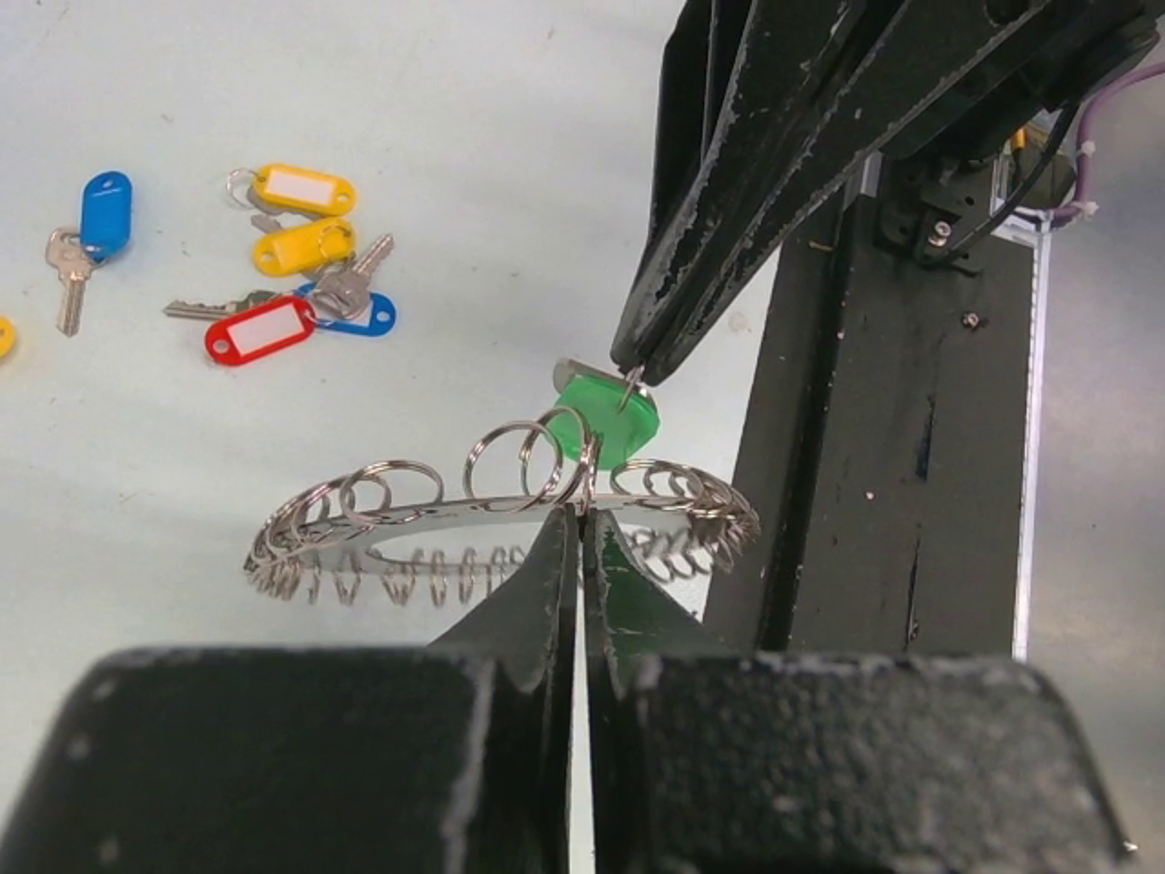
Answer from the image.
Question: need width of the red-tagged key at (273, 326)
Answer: ~2 centimeters.

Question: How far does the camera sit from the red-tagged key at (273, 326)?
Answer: ~32 centimeters.

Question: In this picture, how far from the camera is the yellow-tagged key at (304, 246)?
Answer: ~34 centimeters.

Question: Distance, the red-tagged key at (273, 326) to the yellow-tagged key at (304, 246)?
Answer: ~5 centimeters.

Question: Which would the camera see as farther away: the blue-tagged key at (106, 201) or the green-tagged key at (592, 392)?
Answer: The blue-tagged key.

